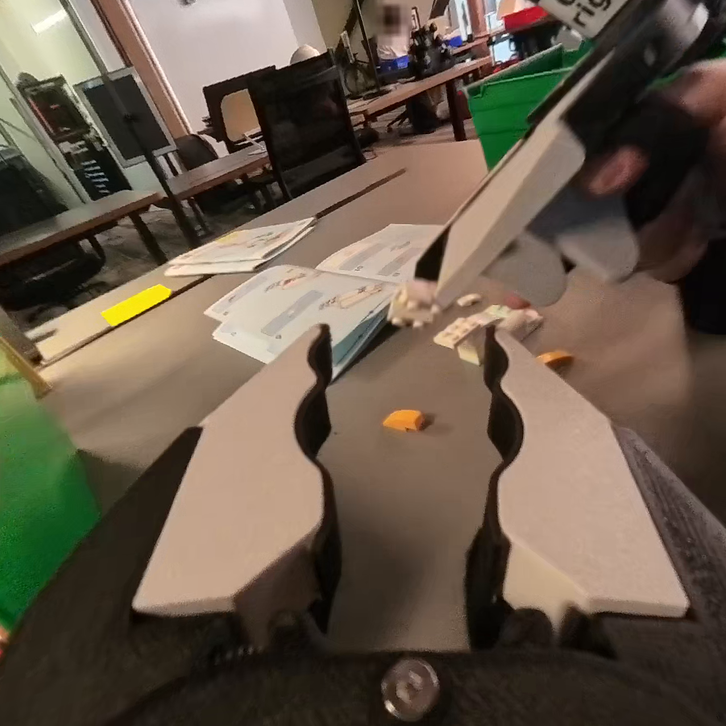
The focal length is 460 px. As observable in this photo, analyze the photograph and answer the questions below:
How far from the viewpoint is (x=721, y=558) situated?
0.061 metres

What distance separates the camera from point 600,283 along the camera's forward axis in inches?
11.76

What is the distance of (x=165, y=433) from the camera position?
1.097ft

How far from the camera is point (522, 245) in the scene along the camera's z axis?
7.55 inches

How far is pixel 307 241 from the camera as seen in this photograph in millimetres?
594

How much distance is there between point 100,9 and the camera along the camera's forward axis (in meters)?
4.295

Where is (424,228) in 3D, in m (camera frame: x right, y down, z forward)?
(0.074, -0.145, 0.493)

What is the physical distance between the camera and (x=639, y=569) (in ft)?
0.200

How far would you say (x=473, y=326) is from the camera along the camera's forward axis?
0.264 meters

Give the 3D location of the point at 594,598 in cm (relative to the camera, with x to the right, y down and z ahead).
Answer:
(3.2, 3.2, 5.8)

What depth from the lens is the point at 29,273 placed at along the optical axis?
2710 mm

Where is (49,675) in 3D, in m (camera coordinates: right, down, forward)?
(-0.036, 0.037, 0.058)
